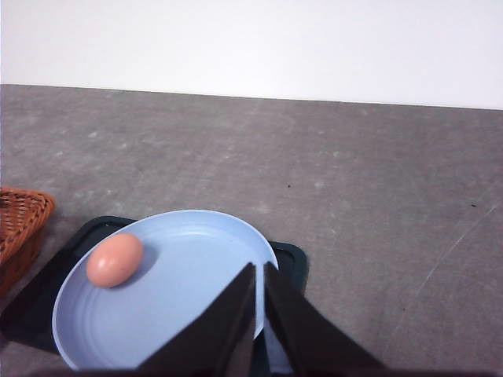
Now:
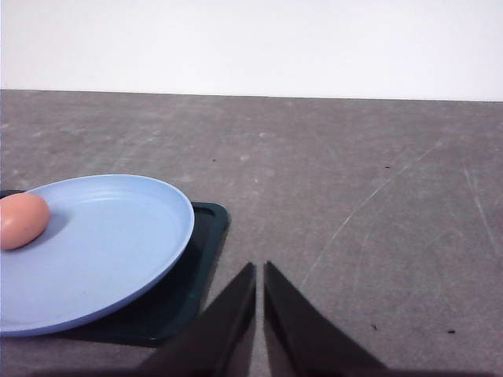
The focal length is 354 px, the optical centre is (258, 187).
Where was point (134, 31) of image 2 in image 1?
[209, 36]
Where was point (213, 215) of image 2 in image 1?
[293, 259]
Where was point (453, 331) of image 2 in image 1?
out of view
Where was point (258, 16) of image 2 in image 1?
[337, 20]
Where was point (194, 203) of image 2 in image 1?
[274, 245]
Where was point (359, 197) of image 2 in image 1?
[443, 245]
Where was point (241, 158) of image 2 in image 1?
[316, 185]
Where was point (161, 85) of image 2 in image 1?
[232, 88]
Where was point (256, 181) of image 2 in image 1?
[333, 215]
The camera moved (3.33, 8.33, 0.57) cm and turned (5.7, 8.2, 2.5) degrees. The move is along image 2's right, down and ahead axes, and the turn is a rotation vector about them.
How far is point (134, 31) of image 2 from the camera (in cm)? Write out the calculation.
In image 1: (209, 36)
Lens distortion: small
Corrected for the turn = (209, 36) rotated by (-5.7, -8.2, -2.5) degrees = (153, 75)
Disparity in y = 75 − 31 = 44 px
Pixels from centre = 75 − 187 = -112 px
Depth = (focal length × move down − pixels from centre × move ahead) ÷ disparity = (354 × 8.33 − (-112) × 0.57) ÷ 44 = (2948.82 − (-63.84)) ÷ 44 = 3012.66 ÷ 44 = 68.5 cm
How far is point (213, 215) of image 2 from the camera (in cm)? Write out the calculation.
In image 1: (293, 259)
Lens distortion: small
Corrected for the turn = (293, 259) rotated by (-5.7, -8.2, -2.5) degrees = (246, 296)
Disparity in y = 296 − 215 = 81 px
Pixels from centre = 296 − 187 = 109 px
Depth = (focal length × move down − pixels from centre × move ahead) ÷ disparity = (354 × 8.33 − 109 × 0.57) ÷ 81 = (2948.82 − 62.13) ÷ 81 = 2886.69 ÷ 81 = 35.6 cm
